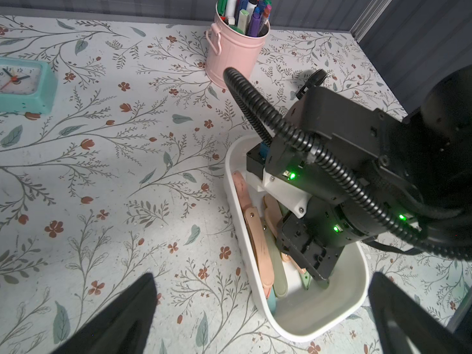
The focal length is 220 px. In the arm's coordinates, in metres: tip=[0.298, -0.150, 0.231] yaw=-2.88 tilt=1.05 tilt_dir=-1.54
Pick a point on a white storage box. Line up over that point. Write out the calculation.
White storage box: at (321, 330)
Going straight down, the gripper lands at: (197, 293)
Offset right in the picture ≈ 0.131 m
Offset up in the picture ≈ -0.034 m
Picture right, in the arm's axes = (cos(yaw), sin(yaw)) = (cos(-2.88), sin(-2.88)) = (-0.966, -0.259)
Picture up, in the arm's axes = (-sin(yaw), cos(yaw)) = (0.259, -0.966)
Move = offset right × picture right + offset up × picture up = 0.131 × (-0.966, -0.259) + (-0.034) × (0.259, -0.966) = (-0.135, -0.001) m
New position = tip + move = (0.298, -0.150) + (-0.135, -0.001) = (0.163, -0.151) m
Length of the move = √((-0.135)² + (-0.001)²) = 0.135 m
Lined up before moving (within 0.02 m)? 0.135 ≥ 0.02, so no
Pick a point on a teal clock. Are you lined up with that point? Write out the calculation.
Teal clock: at (14, 83)
Going straight down, the gripper lands at: (197, 293)
Offset right in the picture ≈ -0.257 m
Offset up in the picture ≈ 0.212 m
Picture right, in the arm's axes = (cos(yaw), sin(yaw)) = (cos(-2.88), sin(-2.88)) = (-0.966, -0.259)
Picture up, in the arm's axes = (-sin(yaw), cos(yaw)) = (0.259, -0.966)
Move = offset right × picture right + offset up × picture up = -0.257 × (-0.966, -0.259) + 0.212 × (0.259, -0.966) = (0.303, -0.138) m
New position = tip + move = (0.298, -0.150) + (0.303, -0.138) = (0.601, -0.288) m
Length of the move = √(0.303² + (-0.138)²) = 0.333 m
Lined up (within 0.02 m)? 0.333 ≥ 0.02, so no
